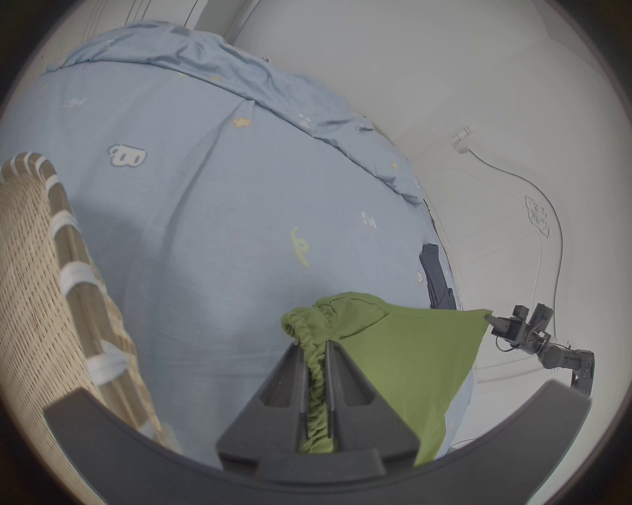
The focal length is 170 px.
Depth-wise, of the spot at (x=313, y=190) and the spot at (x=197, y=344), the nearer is the spot at (x=197, y=344).
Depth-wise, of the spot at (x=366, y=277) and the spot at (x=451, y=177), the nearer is the spot at (x=366, y=277).
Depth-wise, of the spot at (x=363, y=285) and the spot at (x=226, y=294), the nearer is the spot at (x=226, y=294).
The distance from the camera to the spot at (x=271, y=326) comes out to 0.148 metres.
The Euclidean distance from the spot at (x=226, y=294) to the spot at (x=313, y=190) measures 0.207 metres.
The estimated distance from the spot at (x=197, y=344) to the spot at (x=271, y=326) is 0.066 metres.
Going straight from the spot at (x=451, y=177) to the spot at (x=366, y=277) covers 1.071 metres.
